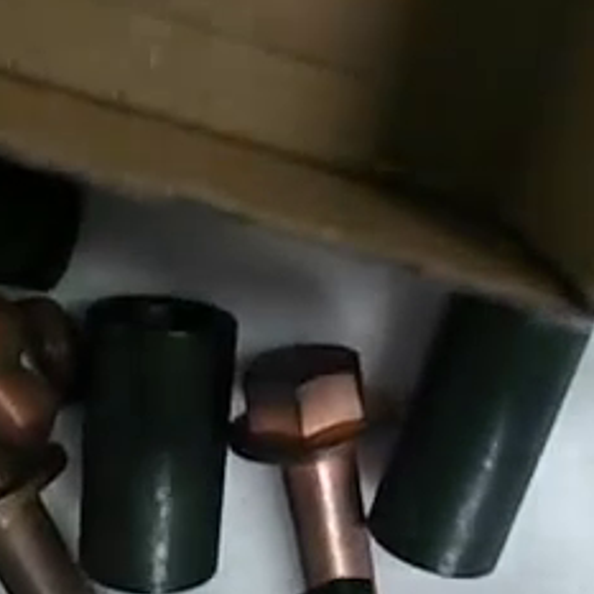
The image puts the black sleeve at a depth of fourteen centimetres.
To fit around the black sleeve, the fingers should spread two centimetres.
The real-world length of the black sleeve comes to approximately four centimetres.
